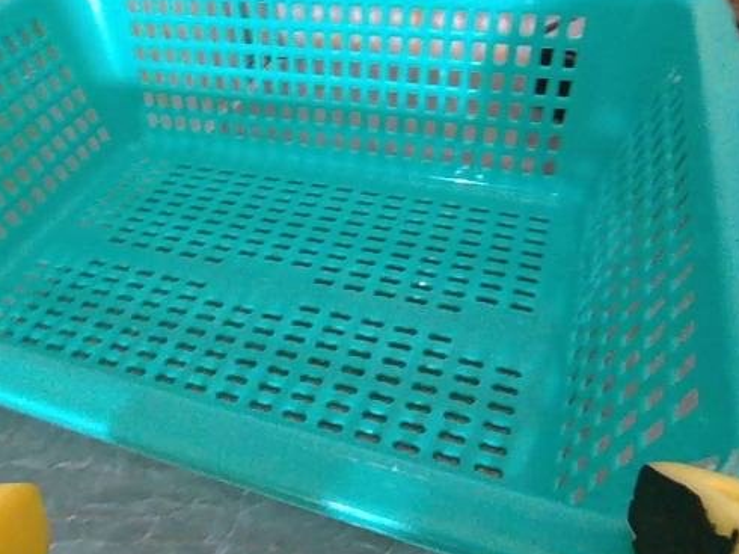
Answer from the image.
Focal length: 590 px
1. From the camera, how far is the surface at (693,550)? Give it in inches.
Estimated at 3.2 inches.
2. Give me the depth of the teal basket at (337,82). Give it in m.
Somewhere near 0.295 meters.
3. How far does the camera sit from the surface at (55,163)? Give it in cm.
30.3 centimeters or so.
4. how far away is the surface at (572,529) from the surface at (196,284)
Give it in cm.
~21.4 centimeters
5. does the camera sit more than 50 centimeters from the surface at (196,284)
No
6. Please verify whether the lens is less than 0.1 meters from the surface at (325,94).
No
